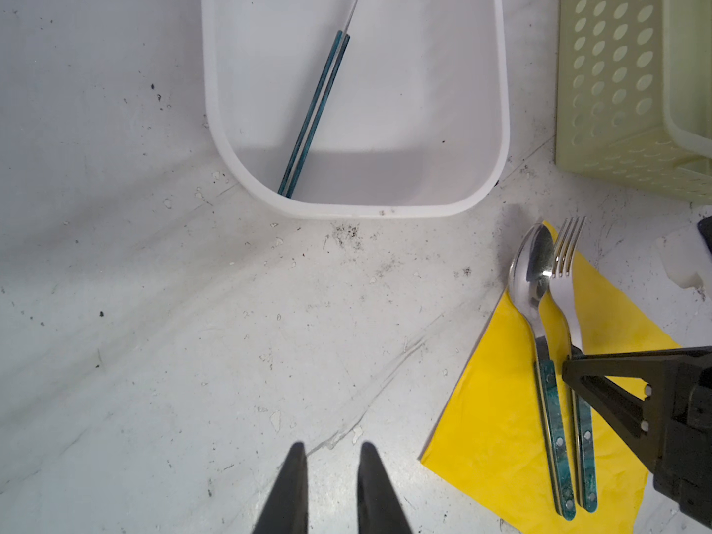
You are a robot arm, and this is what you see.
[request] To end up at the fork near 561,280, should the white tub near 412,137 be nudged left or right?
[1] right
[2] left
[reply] 1
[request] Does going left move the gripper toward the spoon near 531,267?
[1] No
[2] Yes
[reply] 1
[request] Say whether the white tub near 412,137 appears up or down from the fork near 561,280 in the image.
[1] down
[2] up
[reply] 2
